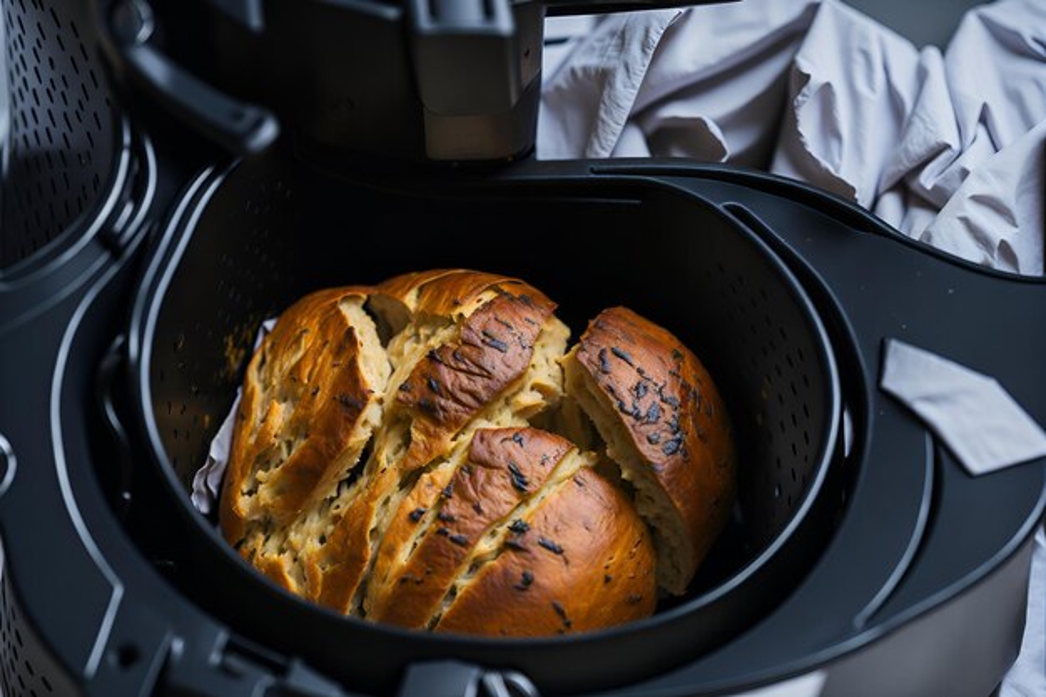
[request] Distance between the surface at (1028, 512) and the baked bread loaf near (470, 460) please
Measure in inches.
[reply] It's about 6.7 inches.
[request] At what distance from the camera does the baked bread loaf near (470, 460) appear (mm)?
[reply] Depth: 609 millimeters.
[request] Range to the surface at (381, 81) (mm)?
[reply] Around 630 millimeters.
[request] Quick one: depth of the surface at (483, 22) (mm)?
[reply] About 578 millimeters from the camera.
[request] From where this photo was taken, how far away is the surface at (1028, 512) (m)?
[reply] 0.579 meters.
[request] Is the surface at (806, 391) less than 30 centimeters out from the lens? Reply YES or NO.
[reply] NO
